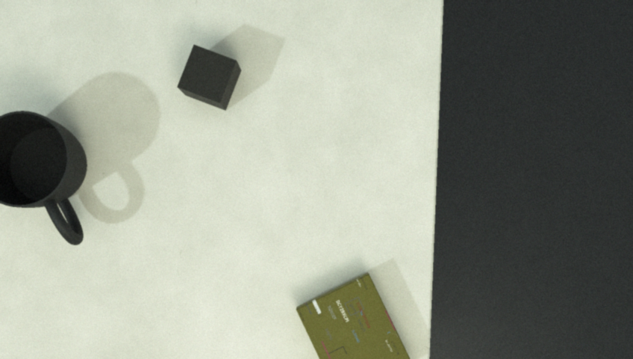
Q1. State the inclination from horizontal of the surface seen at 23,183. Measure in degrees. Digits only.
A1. 0

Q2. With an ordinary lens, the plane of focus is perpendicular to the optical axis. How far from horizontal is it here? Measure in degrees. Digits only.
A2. 4

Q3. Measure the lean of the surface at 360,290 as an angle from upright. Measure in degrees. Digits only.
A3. 90

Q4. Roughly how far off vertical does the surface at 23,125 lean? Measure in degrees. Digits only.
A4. 6

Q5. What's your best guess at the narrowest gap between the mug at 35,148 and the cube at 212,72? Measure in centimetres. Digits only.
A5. 9.8

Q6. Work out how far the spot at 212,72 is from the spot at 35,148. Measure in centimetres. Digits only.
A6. 17.8

